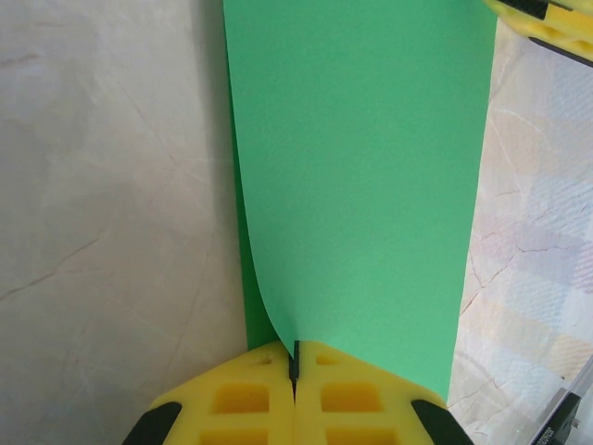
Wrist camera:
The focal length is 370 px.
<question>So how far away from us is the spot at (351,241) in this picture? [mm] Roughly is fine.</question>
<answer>96mm</answer>
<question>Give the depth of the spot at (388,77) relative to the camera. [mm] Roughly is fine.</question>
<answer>88mm</answer>
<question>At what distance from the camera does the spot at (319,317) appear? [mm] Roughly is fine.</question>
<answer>96mm</answer>
